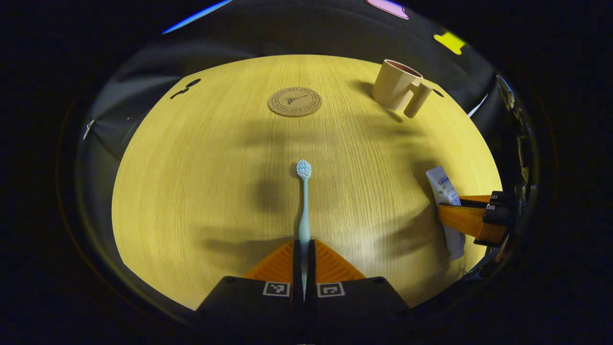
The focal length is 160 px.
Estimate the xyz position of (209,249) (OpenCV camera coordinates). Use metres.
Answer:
(-0.108, 0.093, 0.129)

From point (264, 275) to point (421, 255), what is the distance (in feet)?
0.62

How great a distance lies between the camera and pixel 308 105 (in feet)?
0.71

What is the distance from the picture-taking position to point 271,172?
0.556 feet

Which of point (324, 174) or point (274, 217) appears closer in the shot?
point (274, 217)

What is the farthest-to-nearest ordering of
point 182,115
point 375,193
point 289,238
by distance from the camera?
point 182,115, point 375,193, point 289,238

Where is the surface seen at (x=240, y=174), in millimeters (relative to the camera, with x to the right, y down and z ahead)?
(-76, -3, 167)

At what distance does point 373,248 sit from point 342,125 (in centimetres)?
18.3

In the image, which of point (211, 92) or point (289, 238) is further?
point (211, 92)

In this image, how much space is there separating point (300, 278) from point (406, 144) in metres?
0.24

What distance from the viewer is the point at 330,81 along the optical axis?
257 millimetres

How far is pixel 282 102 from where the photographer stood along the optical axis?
0.716 feet

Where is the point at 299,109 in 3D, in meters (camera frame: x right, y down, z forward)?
(-0.010, -0.114, 0.211)

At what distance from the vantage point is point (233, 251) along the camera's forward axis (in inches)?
5.17

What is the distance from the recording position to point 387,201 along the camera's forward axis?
0.524ft

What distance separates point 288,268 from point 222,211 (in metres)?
0.10

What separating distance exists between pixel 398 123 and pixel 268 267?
0.28 metres

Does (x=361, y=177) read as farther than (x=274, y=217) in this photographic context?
Yes

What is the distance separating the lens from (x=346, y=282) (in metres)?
0.07

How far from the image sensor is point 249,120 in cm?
20.3

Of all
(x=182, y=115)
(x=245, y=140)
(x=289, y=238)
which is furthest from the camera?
(x=182, y=115)

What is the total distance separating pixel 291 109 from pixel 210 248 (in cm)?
23.7

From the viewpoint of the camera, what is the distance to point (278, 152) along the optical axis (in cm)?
18.0
